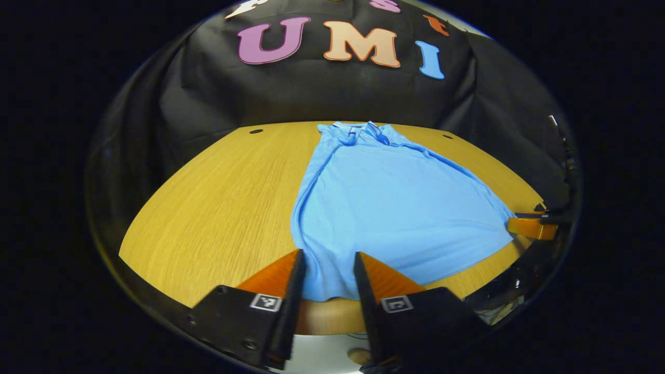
How far does point column 404, row 242 lie from the point of view of this shot in cm? 16.5
How far does point column 218, row 96 lie from the point of view of this shot in cm? 48.6
How far does point column 266, row 230 lie from the point of view of this shot in cm? 17.8
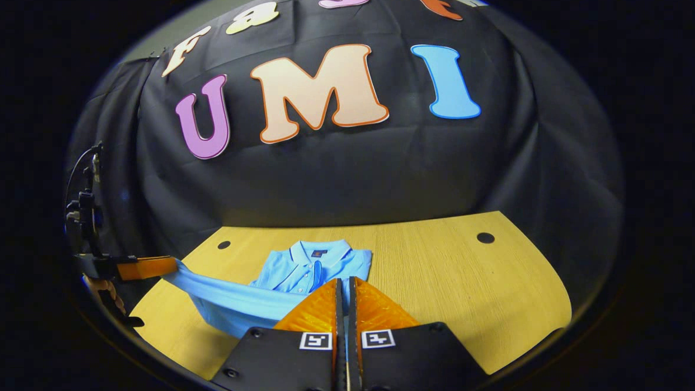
How far does point column 328, row 99 lie from the point of view of this shot in cm? 42.4
How far does point column 374, row 59 lie from the point of view of this shot in cm? 37.5
How far does point column 236, row 167 lie from the point of view of this shot in cm? 52.0
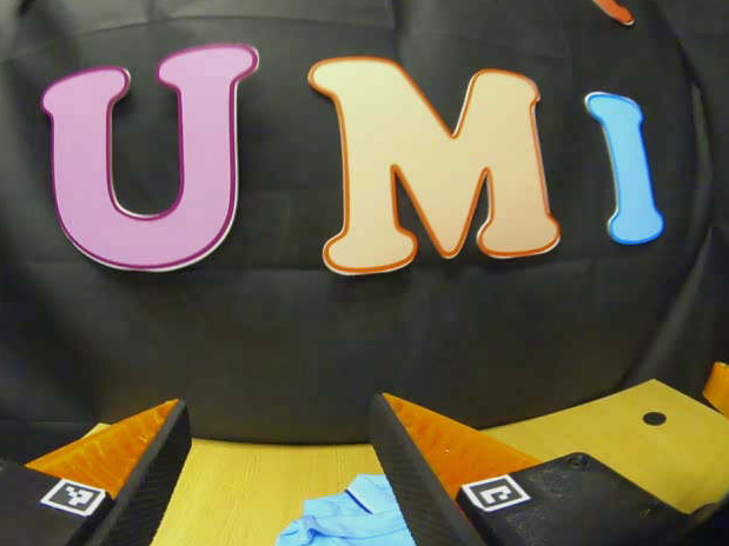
How far does point column 383, row 4 lie from the point of view of this shot in cm? 41.2
How far does point column 329, row 304 lie from the point of view of this shot in cm? 43.6
How far does point column 458, row 132 lie from the point of view of this shot in cm? 42.1
